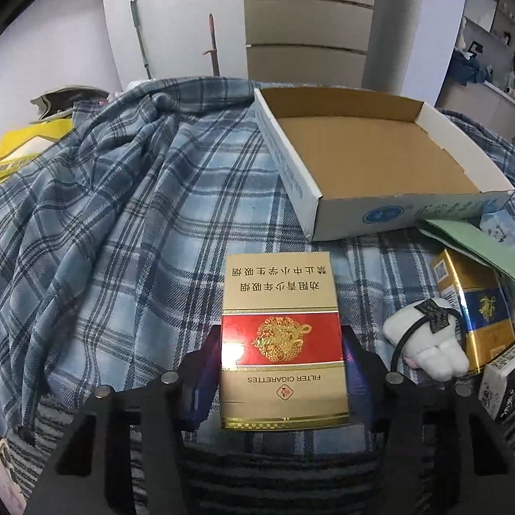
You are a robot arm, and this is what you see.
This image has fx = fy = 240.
Give me the width of the red-and-gold cigarette pack, please. Use centimetres.
5.3
